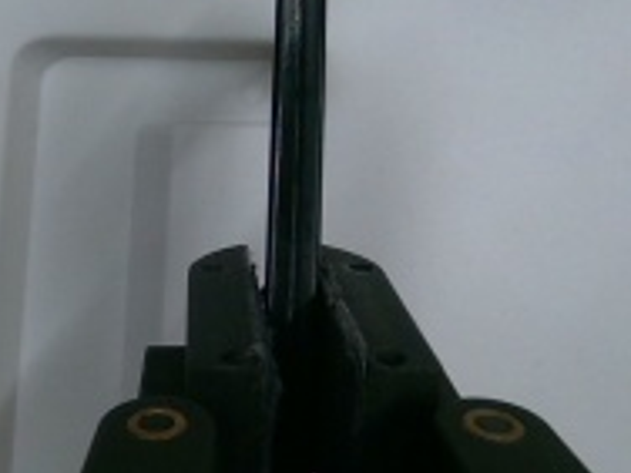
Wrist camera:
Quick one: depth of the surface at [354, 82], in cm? 14.4 cm.
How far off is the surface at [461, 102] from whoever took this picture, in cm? 14.5 cm.
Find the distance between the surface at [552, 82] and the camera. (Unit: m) 0.147 m.
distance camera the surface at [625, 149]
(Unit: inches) 5.8 in.
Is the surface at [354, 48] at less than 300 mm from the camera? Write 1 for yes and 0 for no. 1
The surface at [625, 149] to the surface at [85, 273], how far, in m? 0.106 m.
